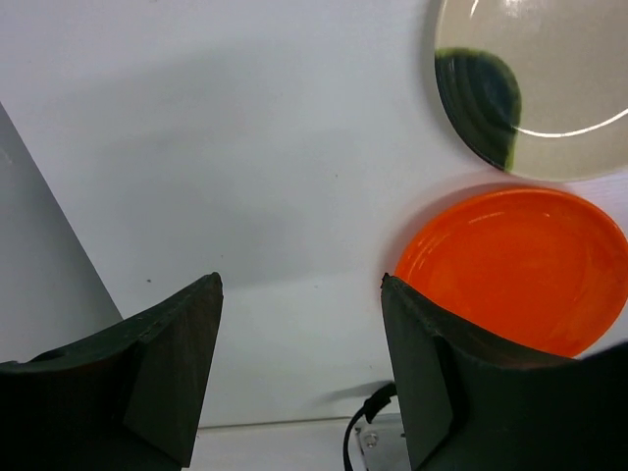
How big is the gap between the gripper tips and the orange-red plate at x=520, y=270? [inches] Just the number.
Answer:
7.1
